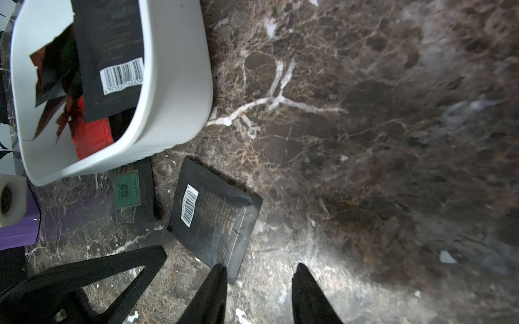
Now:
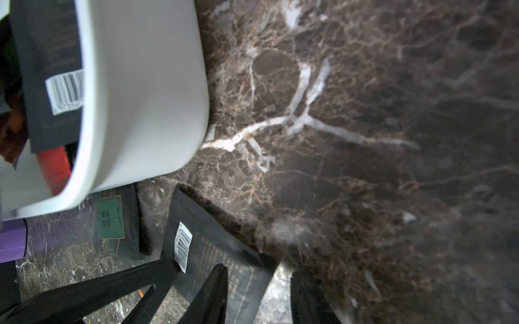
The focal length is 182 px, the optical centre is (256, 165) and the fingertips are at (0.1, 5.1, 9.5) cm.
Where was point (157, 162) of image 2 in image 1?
[177, 128]
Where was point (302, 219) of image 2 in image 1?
[279, 169]
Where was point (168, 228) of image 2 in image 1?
[178, 191]
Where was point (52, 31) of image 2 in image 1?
[106, 37]
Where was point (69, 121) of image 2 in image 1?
[115, 99]
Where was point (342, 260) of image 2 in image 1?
[305, 194]
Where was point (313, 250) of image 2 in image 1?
[286, 191]
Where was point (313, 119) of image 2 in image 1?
[285, 98]
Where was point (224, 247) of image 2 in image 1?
[224, 196]
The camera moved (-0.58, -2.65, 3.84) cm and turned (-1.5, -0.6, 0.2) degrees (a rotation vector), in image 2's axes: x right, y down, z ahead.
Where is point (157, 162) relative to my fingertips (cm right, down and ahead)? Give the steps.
In image 1: (177, 128)
Lens distortion: small, but non-square pixels can throw off triangulation
Depth ≈ 9.1 cm
Right of the camera = (x - centre x) · depth / focal length = (157 - 256) · 9.1 / 182 = -5.0 cm
Down from the camera = (y - centre y) · depth / focal length = (162 - 165) · 9.1 / 182 = -0.1 cm
From the fingertips = (right, down, depth) - fingertips = (-5.0, -0.1, 9.1) - (0.1, 5.1, 9.5) = (-5.1, -5.2, -0.4) cm
Between the fingers? no
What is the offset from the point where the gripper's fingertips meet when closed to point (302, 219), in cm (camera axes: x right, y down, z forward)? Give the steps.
In image 1: (279, 169)
Lens distortion: small
With the camera's turn undone = (279, 169) rotated by (1.5, 0.6, -0.2) degrees = (281, 164)
Shift in y = 164 - 219 = -55 px
Pixels from centre = 164 - 165 = -1 px
Depth = (focal length · move down - pixels from centre · move ahead) / shift = (182 · (-2.65) - (-1) · 3.84) / (-55) = (-482.3 - (-3.84)) / (-55) = -478.46 / (-55) = 8.7 cm
Right of the camera ≈ 2.2 cm
Down from the camera ≈ 2.4 cm
From the fingertips = (right, down, depth) - fingertips = (2.2, 2.4, 8.7) - (0.1, 5.1, 9.5) = (2.1, -2.7, -0.8) cm
Between the fingers? no
